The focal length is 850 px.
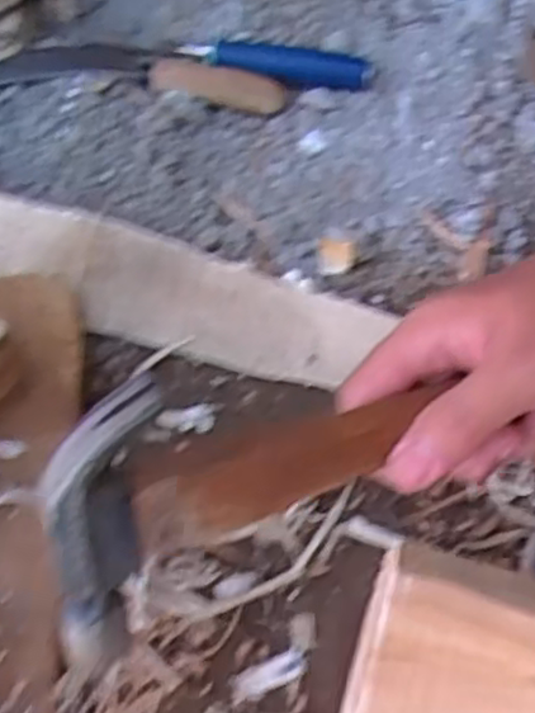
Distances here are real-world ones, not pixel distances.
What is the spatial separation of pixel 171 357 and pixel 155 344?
13 millimetres

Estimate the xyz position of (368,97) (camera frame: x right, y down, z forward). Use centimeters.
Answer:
(6.9, -17.8, 57.2)

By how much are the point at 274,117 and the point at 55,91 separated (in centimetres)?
15.0

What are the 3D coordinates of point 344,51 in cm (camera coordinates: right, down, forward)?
(5.4, -21.4, 58.1)

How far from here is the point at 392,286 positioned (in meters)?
0.54

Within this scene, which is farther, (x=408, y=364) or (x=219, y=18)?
(x=219, y=18)

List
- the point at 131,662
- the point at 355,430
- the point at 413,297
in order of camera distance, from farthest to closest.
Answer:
the point at 413,297
the point at 131,662
the point at 355,430

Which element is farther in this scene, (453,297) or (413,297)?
(413,297)

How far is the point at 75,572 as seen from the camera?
0.27 metres

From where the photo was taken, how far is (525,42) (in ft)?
1.91

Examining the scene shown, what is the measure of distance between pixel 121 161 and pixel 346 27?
189mm

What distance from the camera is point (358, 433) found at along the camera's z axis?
0.32 m

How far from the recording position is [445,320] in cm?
32.0

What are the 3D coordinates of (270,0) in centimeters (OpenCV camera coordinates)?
(0.2, -25.4, 58.9)

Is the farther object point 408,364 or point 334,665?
point 334,665

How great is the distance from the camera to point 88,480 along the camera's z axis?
265mm

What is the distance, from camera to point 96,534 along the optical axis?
0.27m

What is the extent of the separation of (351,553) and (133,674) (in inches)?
5.16

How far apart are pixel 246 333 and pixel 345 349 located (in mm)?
59

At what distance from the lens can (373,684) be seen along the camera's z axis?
319 millimetres

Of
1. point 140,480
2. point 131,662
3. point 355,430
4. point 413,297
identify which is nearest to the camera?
point 140,480

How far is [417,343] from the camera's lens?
0.33 metres

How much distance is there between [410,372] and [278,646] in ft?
0.67
